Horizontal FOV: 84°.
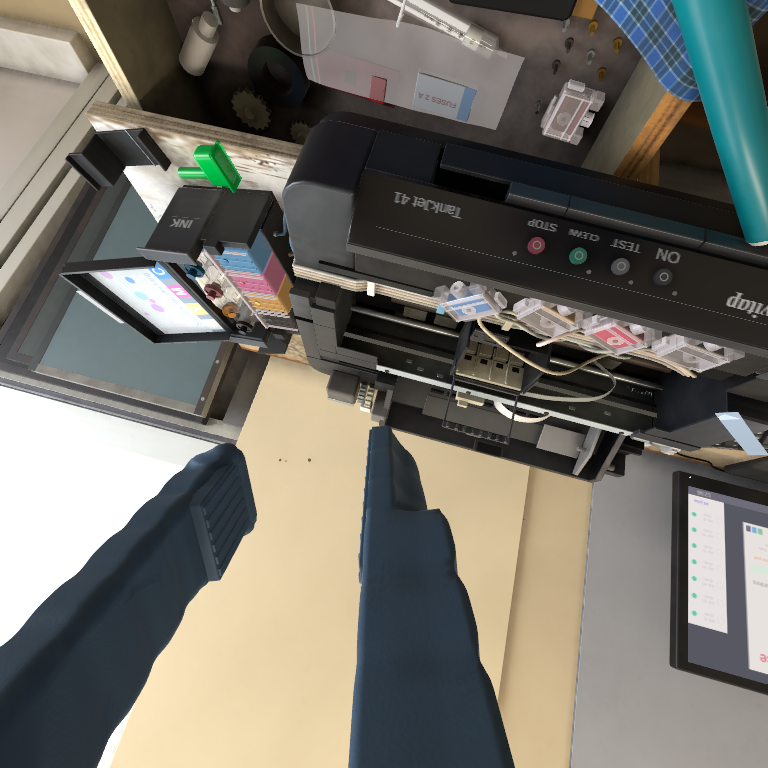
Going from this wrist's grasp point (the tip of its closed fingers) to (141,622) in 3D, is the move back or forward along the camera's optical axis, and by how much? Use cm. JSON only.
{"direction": "back", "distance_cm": 7.8}

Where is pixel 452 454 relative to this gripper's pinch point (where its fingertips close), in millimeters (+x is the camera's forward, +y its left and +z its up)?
(577, -129, -92)

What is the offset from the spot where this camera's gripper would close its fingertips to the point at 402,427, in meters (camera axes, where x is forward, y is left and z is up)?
(0.354, -0.029, -0.020)

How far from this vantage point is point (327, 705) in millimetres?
629

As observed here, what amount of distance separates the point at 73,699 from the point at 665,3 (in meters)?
0.401

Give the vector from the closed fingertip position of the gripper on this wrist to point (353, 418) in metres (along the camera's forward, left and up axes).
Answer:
(0.597, 0.051, -0.028)

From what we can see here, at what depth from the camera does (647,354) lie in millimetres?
364

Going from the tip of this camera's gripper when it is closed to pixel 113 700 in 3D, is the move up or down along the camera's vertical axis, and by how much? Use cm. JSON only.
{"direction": "down", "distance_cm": 3.8}

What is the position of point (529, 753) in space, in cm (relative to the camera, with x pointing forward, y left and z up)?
(62.0, -21.3, -54.1)

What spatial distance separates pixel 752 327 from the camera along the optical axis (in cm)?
27.6

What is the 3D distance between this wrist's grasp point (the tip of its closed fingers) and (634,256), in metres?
0.224

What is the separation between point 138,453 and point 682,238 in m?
0.884

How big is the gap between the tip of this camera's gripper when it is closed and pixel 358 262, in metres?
0.204

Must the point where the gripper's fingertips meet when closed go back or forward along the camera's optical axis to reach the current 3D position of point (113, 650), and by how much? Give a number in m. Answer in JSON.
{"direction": "back", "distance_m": 0.090}

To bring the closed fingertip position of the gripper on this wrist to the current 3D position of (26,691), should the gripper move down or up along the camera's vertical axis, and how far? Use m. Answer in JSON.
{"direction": "down", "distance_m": 0.021}

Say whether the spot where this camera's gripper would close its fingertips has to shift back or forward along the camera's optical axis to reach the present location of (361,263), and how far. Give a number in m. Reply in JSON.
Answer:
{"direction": "forward", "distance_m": 0.153}

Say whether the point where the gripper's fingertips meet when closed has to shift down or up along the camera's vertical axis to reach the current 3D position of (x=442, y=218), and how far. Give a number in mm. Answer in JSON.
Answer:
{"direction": "up", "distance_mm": 146}

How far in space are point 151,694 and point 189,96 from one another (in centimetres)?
80.0

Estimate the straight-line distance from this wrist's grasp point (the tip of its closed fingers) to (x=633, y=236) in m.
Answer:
0.231

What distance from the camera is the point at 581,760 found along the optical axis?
616 millimetres
